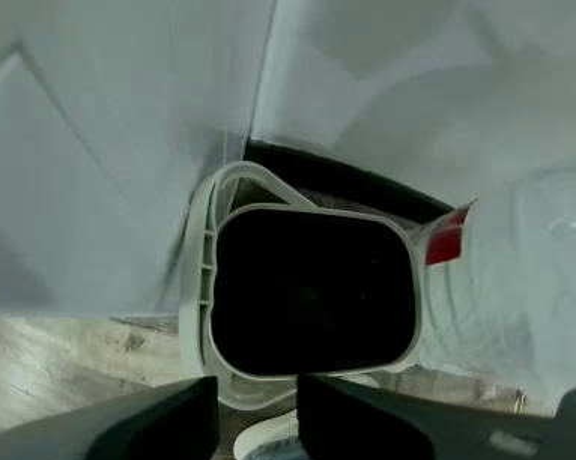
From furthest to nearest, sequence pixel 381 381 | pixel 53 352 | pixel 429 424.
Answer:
pixel 381 381, pixel 53 352, pixel 429 424

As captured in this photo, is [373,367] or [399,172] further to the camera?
[399,172]

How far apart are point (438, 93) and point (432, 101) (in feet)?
0.044

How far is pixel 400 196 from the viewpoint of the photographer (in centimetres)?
45.5

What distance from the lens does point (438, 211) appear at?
0.478 metres

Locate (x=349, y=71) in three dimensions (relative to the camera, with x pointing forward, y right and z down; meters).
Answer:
(0.250, 0.077, -0.190)

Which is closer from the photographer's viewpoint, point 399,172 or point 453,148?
point 453,148

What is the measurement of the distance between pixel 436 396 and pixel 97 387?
0.712 metres

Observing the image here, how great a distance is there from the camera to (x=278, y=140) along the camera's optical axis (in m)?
0.366

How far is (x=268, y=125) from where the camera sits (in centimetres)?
34.1

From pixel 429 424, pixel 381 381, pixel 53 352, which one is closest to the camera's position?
pixel 429 424

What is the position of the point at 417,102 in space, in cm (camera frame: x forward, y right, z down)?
(27.1, 17.1, -16.9)

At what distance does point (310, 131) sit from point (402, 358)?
334 mm

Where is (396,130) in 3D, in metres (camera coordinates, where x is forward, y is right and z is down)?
(0.320, 0.160, -0.149)

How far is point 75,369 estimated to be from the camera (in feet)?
0.772

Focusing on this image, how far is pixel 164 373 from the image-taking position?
0.927ft

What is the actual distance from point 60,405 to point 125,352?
0.609 feet

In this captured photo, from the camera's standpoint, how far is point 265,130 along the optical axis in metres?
0.349

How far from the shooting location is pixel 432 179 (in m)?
0.400

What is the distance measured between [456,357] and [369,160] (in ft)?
1.057

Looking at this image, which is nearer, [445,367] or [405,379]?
[445,367]

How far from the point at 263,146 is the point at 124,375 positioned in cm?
44.8

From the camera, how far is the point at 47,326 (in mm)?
238
